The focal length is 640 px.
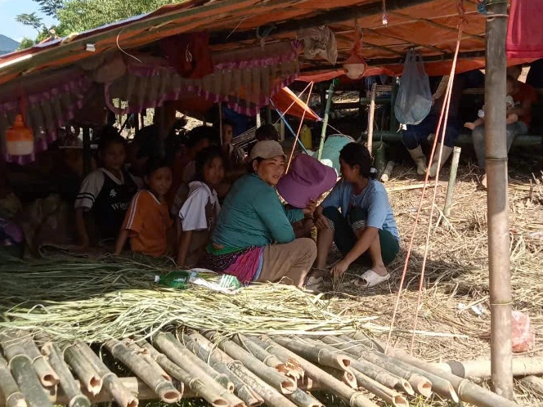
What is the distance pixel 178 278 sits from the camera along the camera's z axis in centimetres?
422

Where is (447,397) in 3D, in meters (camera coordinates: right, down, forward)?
(0.72, 0.80, 2.62)

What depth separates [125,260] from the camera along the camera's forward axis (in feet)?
15.6

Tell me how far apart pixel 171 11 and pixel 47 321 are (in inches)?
67.3

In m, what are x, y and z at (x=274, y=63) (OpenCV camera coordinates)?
(0.02, -1.14, 5.19)

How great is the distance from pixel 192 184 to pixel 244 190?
63cm

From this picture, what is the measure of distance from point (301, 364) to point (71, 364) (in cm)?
103

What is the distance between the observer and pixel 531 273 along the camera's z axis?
5.14m

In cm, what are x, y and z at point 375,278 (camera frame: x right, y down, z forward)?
(81, 58, 493)

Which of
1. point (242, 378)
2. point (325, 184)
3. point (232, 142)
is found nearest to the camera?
point (242, 378)

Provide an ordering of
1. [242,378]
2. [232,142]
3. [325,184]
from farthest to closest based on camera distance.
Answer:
[232,142] > [325,184] > [242,378]

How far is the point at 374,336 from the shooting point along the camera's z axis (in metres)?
3.63

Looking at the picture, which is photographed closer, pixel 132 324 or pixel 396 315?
pixel 132 324

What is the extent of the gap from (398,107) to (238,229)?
1865 millimetres

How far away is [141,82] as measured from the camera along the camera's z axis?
454cm

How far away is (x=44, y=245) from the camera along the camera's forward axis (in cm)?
513

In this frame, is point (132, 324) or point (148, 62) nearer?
point (132, 324)

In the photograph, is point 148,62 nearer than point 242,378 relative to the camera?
No

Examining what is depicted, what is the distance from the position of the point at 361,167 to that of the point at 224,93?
1.26m

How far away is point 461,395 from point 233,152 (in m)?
4.65

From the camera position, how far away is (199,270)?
4370 millimetres

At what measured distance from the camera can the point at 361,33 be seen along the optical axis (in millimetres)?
4737

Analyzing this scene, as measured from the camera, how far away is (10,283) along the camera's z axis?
160 inches
